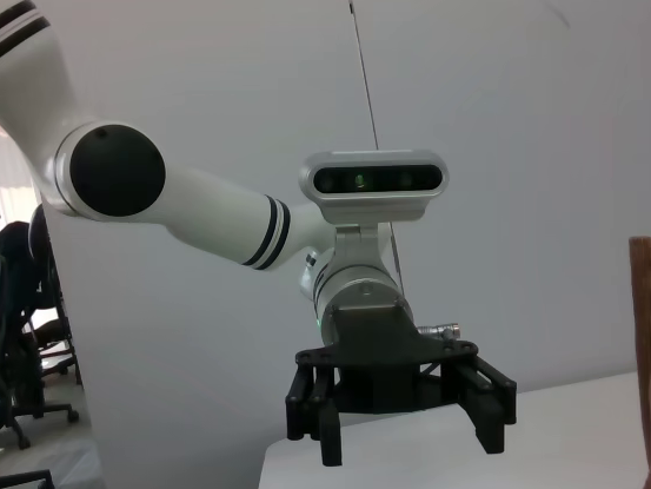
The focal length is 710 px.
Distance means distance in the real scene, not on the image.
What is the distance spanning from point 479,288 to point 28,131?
22.32 inches

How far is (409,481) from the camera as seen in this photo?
0.680 meters

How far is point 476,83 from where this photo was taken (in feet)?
2.730

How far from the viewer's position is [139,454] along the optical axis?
862 millimetres

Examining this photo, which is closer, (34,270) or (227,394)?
(227,394)

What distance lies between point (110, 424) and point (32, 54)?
1.794 feet

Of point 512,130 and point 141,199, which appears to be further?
point 512,130

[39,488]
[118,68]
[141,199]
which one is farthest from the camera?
[39,488]

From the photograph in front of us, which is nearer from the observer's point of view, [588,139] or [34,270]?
[588,139]

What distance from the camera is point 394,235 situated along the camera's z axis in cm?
84.8

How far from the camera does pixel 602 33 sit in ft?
2.728

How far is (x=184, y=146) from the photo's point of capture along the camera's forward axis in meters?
0.825

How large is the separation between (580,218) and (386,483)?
1.303ft

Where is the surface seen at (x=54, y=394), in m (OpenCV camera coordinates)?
(-1.635, 0.905, 4.385)

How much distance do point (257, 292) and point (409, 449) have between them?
252 mm

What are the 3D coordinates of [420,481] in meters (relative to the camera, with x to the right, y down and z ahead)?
(0.091, 0.225, 0.676)

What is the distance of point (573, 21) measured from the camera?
829mm

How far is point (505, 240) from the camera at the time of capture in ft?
2.799

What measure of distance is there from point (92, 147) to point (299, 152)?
421 millimetres

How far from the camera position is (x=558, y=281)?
0.859m

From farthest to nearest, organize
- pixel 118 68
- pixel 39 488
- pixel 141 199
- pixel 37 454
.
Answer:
pixel 37 454
pixel 39 488
pixel 118 68
pixel 141 199

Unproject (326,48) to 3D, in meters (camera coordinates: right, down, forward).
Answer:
(0.001, -0.224, 0.819)

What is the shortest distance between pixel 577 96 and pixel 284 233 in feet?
1.577
